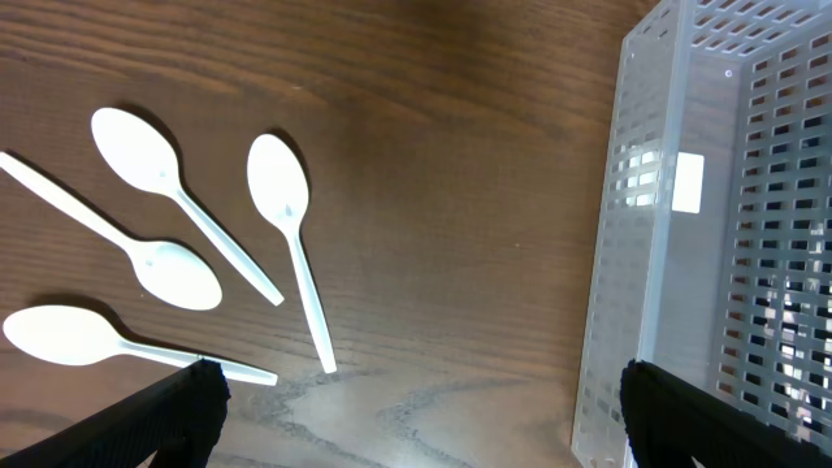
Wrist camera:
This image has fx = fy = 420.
1. What about the basket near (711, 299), within 9 in of the jaw tips? (yes/no)
No
2. quick check: the white plastic spoon near (137, 151) left or right of the tool tip
Left
3. What distance separates the white plastic spoon near (137, 151) from the camera?
11.0 in
